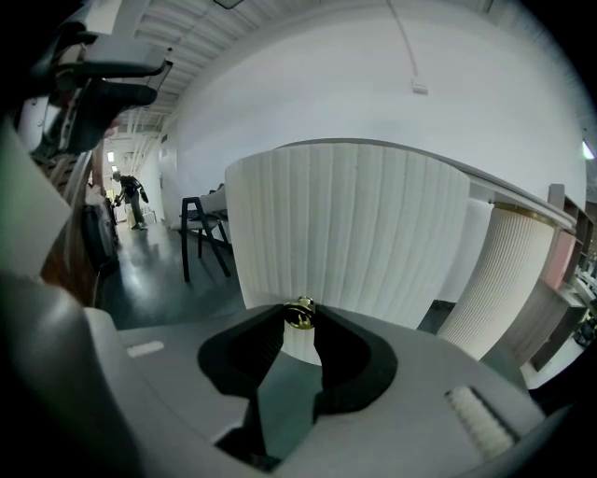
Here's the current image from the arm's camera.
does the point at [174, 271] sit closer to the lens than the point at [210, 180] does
Yes.
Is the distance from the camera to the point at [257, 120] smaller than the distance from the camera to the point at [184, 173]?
Yes.
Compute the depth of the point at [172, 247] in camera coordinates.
1.42 m.
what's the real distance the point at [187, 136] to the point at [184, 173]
0.53 m.
